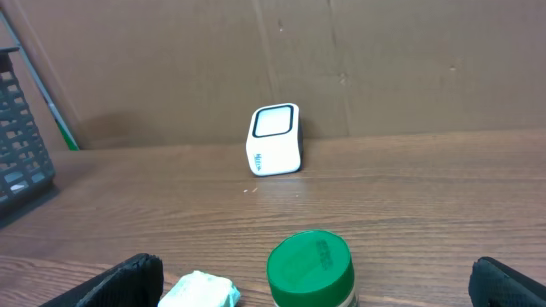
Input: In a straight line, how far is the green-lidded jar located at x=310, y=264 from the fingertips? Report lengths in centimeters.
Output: Around 15.4 cm, I'd say.
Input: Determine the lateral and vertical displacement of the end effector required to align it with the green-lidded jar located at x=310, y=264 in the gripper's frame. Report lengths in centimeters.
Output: It's 0.6 cm left and 10.4 cm down.
